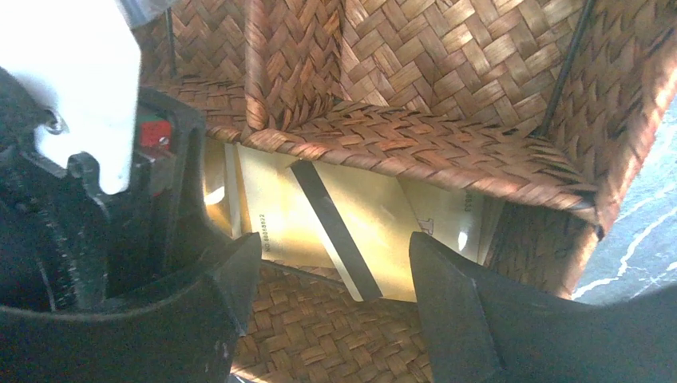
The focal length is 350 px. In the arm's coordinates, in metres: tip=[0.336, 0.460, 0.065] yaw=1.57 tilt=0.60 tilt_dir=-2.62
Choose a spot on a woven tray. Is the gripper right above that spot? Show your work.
Woven tray: at (447, 152)
Where the gripper would land: (344, 206)
Error right in the image ≈ 0.048 m
Error up in the image ≈ 0.041 m
Image right, in the arm's axes = (cos(yaw), sin(yaw)) = (cos(1.57), sin(1.57)) = (0.001, 1.000)
Image up, in the arm's axes = (-sin(yaw), cos(yaw)) = (-1.000, 0.001)
Move = error right × image right + error up × image up = 0.048 × (0.001, 1.000) + 0.041 × (-1.000, 0.001) = (-0.041, 0.048) m
Goal = tip + move = (0.336, 0.460) + (-0.041, 0.048) = (0.295, 0.508) m
Distance to move = √((-0.041)² + 0.048²) = 0.063 m
Lined up (within 0.02 m)? 0.063 ≥ 0.02, so no
